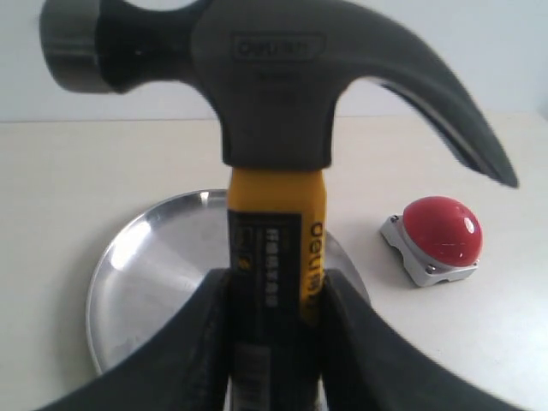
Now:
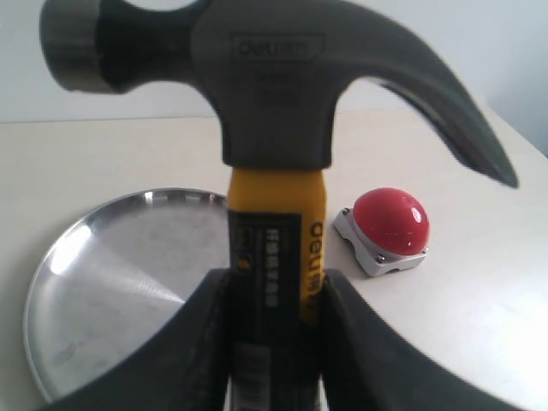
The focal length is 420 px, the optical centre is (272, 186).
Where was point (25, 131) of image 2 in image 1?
[85, 129]
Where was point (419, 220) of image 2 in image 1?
[471, 231]
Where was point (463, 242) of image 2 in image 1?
[514, 255]
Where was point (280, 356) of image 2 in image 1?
moved
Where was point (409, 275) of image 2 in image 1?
[460, 286]
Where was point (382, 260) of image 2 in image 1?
[432, 271]
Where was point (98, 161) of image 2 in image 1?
[153, 160]
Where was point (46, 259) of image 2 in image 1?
[107, 254]
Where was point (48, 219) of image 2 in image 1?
[107, 216]
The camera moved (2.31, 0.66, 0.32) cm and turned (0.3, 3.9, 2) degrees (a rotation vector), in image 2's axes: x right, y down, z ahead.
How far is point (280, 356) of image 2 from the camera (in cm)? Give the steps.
Match in image 1: it moved, so can't triangulate
Depth by eye ~ 9.6 cm
